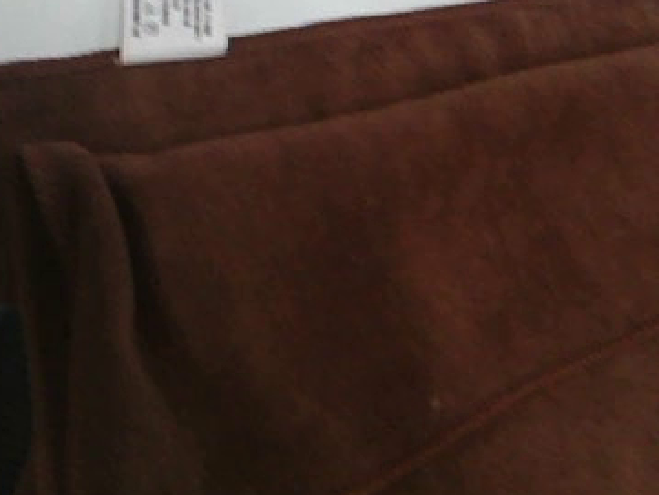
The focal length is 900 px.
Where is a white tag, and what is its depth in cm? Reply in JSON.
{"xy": [172, 13], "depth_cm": 24.2}
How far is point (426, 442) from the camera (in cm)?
22.9
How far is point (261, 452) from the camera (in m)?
0.21
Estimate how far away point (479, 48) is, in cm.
28.0
